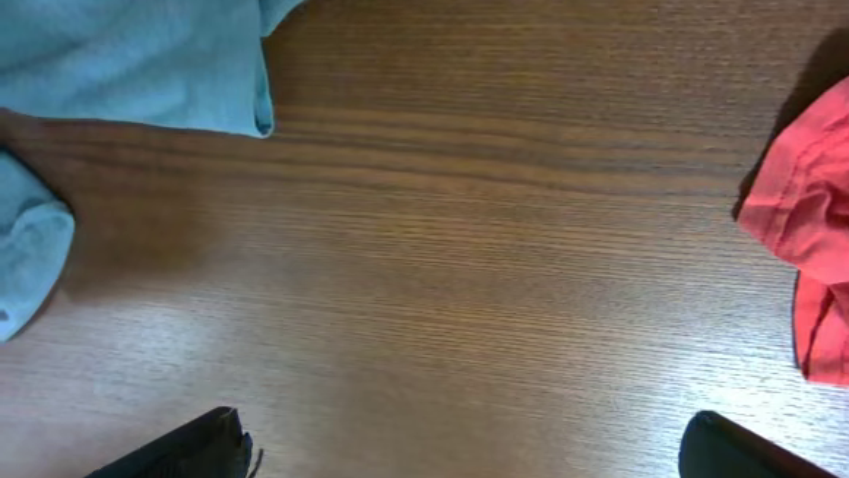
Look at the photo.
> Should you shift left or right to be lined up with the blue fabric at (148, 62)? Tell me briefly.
Easy: left.
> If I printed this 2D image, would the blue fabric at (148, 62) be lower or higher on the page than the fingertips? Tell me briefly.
In the 2D image, the blue fabric at (148, 62) appears higher than the fingertips.
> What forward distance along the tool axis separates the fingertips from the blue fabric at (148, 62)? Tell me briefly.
0.166 meters more.
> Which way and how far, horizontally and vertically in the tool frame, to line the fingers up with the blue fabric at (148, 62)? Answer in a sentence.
Go 0.149 meters left and 0.064 meters up.
